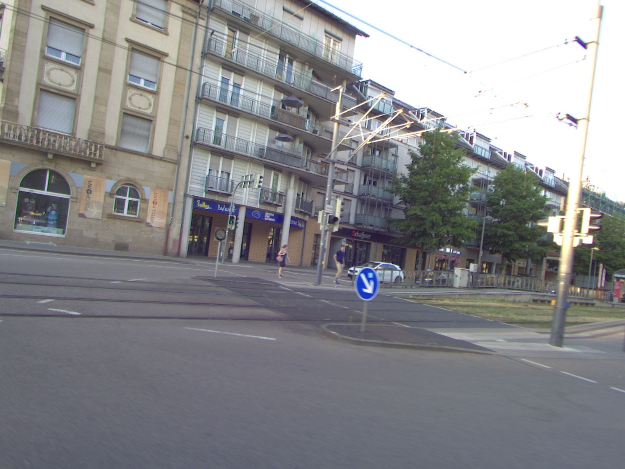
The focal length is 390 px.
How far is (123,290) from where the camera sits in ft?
30.0

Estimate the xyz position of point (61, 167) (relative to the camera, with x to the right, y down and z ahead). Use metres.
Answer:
(-13.30, -3.38, 20.47)

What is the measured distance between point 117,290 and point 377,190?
30.7m

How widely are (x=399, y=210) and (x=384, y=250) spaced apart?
4.57 meters

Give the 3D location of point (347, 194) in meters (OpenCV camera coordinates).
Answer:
(3.34, -3.65, 37.13)

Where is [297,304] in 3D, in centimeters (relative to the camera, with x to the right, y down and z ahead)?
(-41, 188, 1068)

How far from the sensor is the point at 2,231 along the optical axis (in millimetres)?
19163

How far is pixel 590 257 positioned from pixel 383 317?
5496 centimetres

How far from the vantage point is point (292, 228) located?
3361 centimetres

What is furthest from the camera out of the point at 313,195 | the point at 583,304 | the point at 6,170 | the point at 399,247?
the point at 399,247

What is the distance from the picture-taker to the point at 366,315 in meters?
10.2

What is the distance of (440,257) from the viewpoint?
149ft

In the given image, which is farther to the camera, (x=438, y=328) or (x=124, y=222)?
(x=124, y=222)

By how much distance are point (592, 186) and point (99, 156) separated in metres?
73.5

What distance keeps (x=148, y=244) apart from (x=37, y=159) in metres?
6.82

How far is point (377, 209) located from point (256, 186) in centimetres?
1939

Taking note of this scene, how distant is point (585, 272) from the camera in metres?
62.6

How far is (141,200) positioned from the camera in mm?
22718

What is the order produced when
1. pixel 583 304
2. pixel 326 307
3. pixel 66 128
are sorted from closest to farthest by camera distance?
pixel 326 307, pixel 66 128, pixel 583 304

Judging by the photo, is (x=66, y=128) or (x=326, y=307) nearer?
(x=326, y=307)

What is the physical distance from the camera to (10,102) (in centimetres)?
1918

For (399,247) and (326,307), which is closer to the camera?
(326,307)

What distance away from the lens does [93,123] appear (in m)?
21.2
